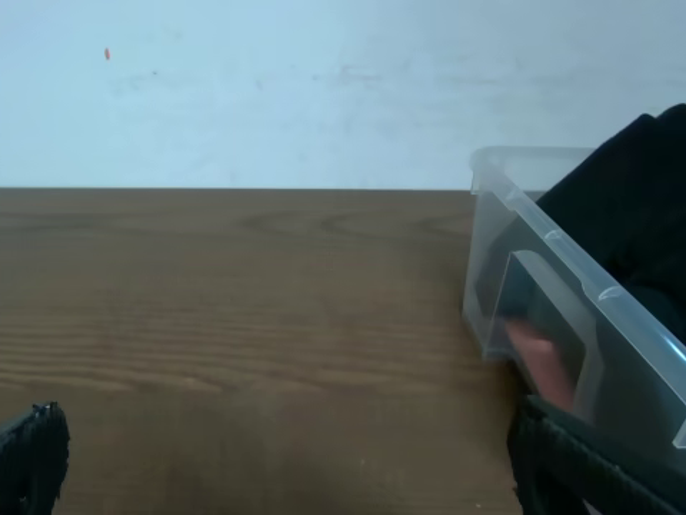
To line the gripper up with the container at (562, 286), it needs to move 14 centimetres to the right.
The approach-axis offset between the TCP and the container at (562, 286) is 13 centimetres.
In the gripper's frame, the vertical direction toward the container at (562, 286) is down.
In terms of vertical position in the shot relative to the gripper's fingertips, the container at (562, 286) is further up.
